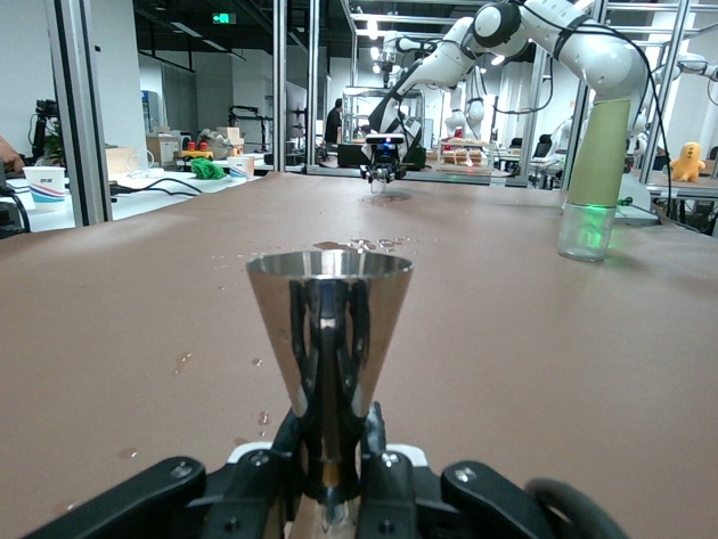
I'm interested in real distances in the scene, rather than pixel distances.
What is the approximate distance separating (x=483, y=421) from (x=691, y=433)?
5.06 inches

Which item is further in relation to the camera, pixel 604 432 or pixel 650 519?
pixel 604 432

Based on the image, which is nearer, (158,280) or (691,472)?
(691,472)

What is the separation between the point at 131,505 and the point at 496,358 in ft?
0.990

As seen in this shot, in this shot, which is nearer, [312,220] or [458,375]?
[458,375]

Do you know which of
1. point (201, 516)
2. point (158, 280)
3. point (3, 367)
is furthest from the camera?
point (158, 280)

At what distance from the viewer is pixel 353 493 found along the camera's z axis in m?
0.131

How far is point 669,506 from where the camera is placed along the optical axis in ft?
0.693

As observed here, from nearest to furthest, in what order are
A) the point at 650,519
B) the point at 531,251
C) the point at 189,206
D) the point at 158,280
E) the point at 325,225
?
the point at 650,519 < the point at 158,280 < the point at 531,251 < the point at 325,225 < the point at 189,206

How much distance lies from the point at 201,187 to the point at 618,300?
1.239 meters

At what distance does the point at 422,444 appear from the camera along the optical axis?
0.248 meters

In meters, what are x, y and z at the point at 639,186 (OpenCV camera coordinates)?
(0.683, -0.202, 1.062)

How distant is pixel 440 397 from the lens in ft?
0.968

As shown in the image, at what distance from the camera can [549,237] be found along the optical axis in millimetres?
835

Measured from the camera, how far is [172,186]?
1.370 m

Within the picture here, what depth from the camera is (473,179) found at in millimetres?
2362

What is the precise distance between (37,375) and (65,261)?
0.295 m

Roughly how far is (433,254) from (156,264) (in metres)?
0.383

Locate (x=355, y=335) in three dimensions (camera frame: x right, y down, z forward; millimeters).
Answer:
(-1, 17, 111)

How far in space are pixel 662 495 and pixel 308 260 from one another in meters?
0.221

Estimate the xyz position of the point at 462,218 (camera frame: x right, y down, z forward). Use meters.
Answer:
(0.232, -0.115, 0.993)

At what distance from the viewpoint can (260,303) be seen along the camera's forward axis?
0.116 metres

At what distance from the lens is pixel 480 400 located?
0.294 meters
